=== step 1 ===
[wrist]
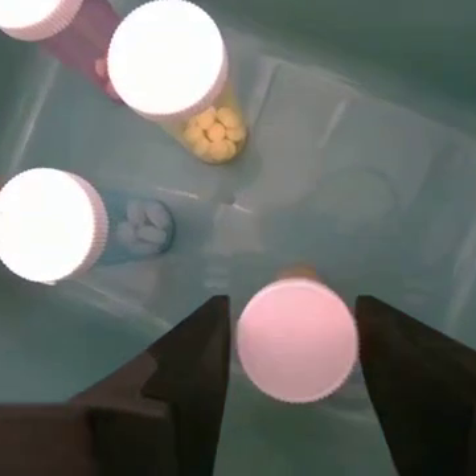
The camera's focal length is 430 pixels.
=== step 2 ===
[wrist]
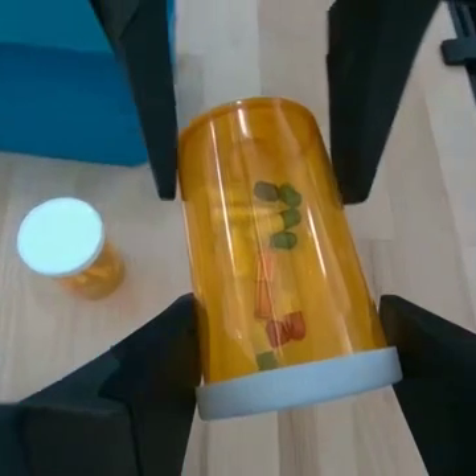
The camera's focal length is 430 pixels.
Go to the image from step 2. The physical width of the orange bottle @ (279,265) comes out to 3.7 cm.
